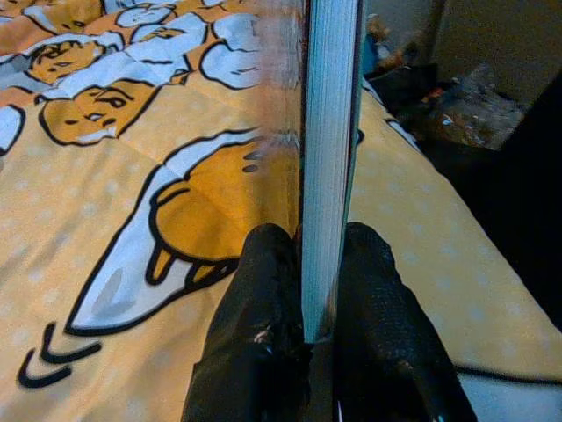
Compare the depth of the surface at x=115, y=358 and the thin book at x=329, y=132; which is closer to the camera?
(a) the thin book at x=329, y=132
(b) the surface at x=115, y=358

a

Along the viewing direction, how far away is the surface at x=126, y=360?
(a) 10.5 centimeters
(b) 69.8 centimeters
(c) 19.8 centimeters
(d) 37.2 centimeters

c

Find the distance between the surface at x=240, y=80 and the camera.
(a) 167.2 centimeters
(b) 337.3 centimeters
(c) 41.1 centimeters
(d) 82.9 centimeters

c

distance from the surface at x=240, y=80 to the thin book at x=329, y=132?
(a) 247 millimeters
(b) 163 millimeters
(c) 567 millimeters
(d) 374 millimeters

d

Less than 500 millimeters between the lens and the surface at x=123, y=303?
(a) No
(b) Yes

b

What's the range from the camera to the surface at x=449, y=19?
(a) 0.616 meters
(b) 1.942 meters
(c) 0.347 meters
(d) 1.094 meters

d

